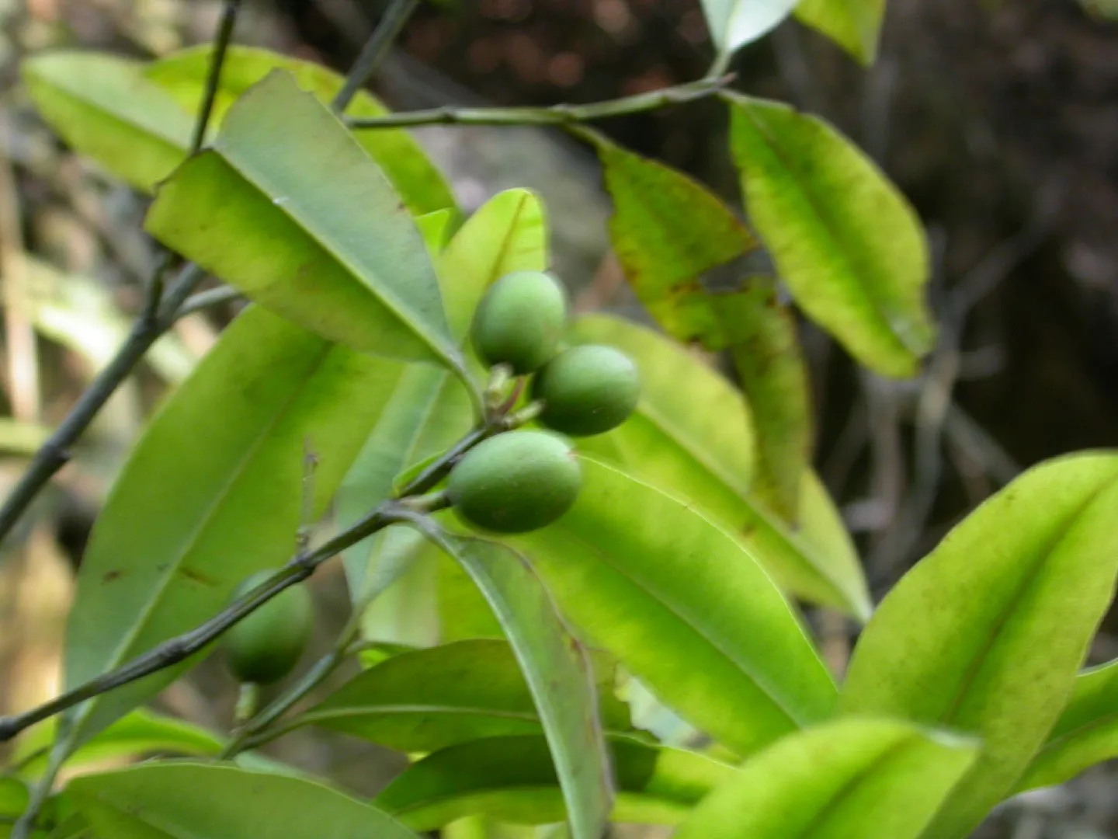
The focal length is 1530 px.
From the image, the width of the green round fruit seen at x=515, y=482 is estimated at 1.1 centimetres.
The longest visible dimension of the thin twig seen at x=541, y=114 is 5.3 centimetres.
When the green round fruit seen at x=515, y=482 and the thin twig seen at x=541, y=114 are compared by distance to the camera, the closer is the green round fruit.
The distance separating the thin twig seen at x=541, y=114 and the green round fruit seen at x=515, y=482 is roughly 6.8 centimetres.
